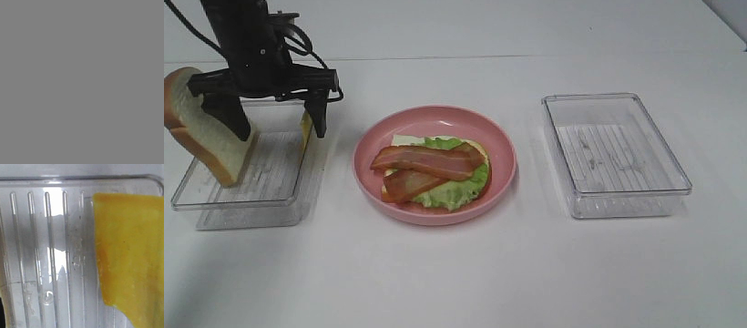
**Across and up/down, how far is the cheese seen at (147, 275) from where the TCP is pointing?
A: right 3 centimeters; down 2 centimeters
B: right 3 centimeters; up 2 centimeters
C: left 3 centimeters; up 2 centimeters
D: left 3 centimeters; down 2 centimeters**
B

